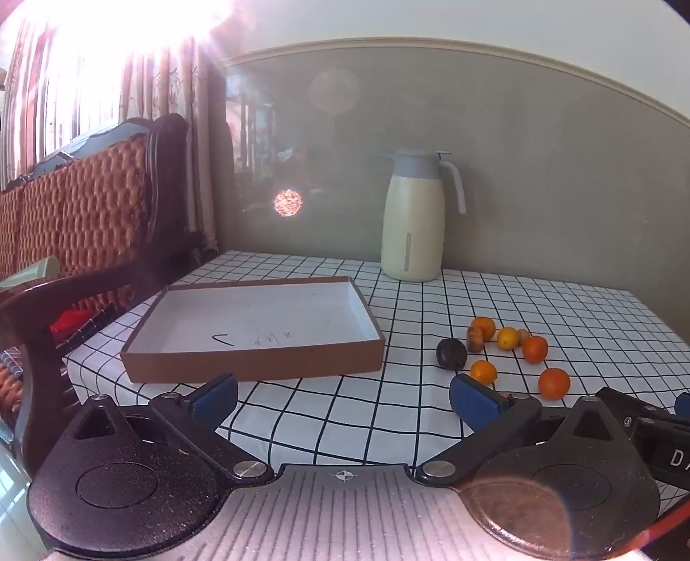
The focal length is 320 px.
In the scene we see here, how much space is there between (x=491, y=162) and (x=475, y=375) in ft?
1.760

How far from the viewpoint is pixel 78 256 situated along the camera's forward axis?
737 mm

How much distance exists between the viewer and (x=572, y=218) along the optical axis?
642 millimetres

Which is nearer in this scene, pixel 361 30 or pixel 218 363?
pixel 218 363

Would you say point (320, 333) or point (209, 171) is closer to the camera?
point (320, 333)

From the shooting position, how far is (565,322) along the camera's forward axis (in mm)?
505

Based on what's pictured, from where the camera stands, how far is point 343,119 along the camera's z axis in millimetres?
694

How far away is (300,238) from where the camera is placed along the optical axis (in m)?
0.834

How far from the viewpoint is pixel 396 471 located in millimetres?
62

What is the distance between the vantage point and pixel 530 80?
54.2 centimetres

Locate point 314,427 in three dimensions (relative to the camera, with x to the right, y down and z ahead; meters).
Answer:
(-0.031, 0.130, 0.308)

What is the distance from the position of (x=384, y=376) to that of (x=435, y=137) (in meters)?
0.567

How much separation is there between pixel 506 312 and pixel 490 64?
1.892 ft

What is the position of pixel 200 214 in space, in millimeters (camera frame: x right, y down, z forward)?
(-408, -237, 824)

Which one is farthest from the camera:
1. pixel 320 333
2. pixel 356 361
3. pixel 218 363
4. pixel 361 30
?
pixel 361 30

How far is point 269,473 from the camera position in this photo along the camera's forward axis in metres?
0.061

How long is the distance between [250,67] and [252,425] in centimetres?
85.3

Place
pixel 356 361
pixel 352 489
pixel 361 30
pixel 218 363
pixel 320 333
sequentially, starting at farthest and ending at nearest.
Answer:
pixel 361 30 > pixel 320 333 > pixel 356 361 > pixel 218 363 > pixel 352 489

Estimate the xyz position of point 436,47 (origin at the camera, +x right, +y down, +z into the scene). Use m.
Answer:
(0.215, -0.592, 0.568)

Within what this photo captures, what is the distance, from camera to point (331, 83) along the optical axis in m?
0.661

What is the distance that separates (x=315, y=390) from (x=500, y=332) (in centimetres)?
27.8

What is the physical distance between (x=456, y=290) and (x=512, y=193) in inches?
11.47

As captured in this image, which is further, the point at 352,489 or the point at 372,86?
the point at 372,86
